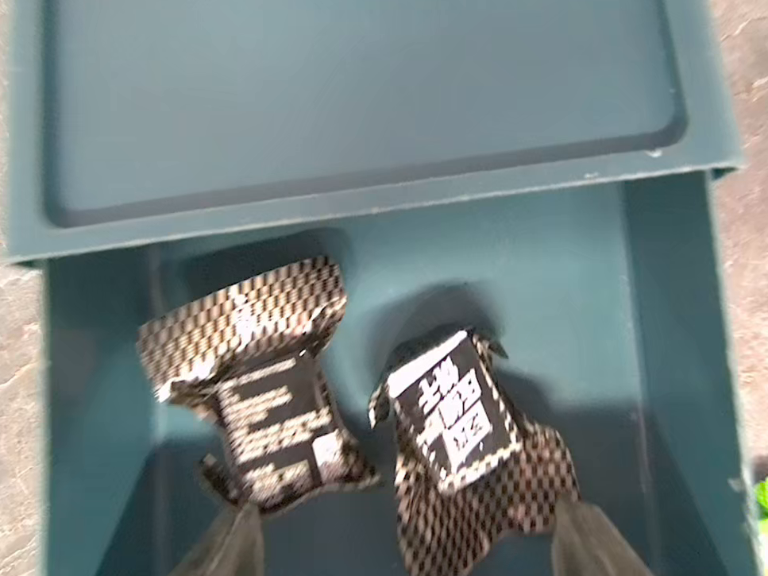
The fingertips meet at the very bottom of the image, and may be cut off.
end effector approach distance the black-silver cookie packet at (228,354):
8.5 centimetres
the black-silver cookie packet at (228,354) L/R of the gripper:
left
